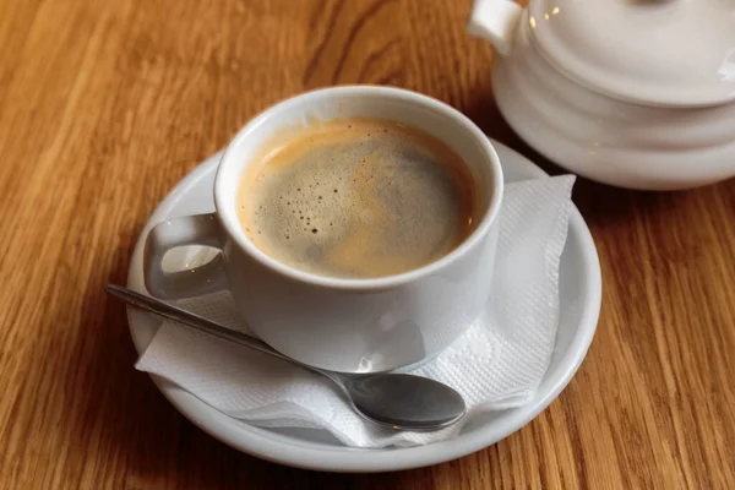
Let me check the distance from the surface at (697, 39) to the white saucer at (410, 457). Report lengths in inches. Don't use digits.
seven inches
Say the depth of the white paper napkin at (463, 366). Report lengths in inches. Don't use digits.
fourteen inches
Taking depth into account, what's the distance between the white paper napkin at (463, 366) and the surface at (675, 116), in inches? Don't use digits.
five inches
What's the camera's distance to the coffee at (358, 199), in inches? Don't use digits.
fourteen inches
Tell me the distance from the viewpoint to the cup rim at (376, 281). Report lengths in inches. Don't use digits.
twelve inches
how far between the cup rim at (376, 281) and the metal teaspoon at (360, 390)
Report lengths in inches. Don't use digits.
two inches
